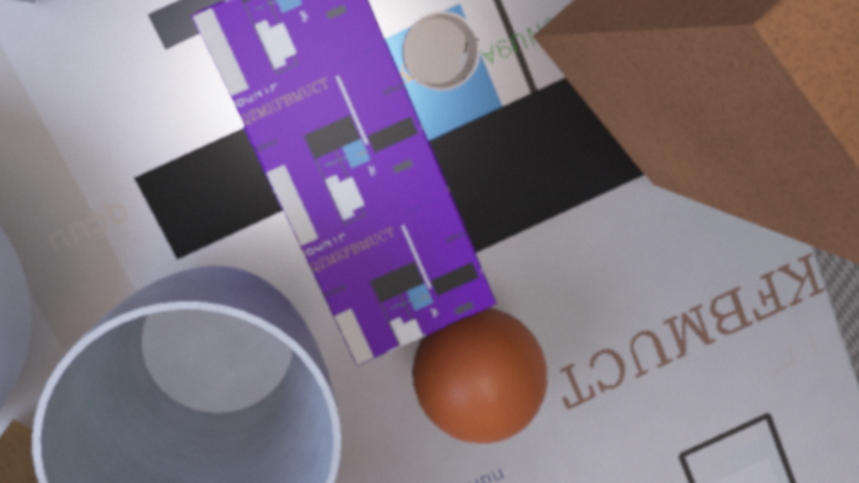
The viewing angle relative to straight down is 17°.
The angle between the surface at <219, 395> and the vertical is 90°.
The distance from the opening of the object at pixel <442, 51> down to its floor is 14 mm.
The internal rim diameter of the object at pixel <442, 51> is 29 mm.
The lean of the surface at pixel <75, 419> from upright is 6°.
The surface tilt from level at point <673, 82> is 90°.
